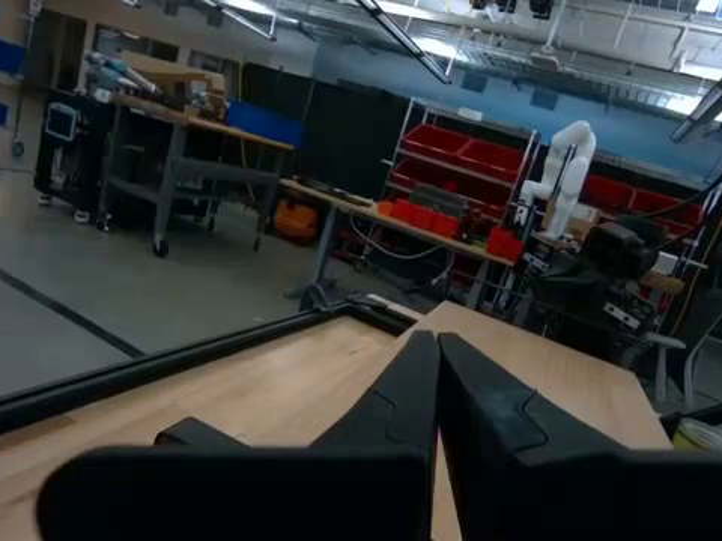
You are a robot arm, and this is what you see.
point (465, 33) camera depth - 12.8 feet
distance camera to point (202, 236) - 11.6 feet
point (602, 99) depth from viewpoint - 13.0 feet
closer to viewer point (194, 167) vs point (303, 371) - Point (303, 371)
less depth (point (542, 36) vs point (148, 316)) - Point (148, 316)
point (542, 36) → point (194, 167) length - 8.7 feet
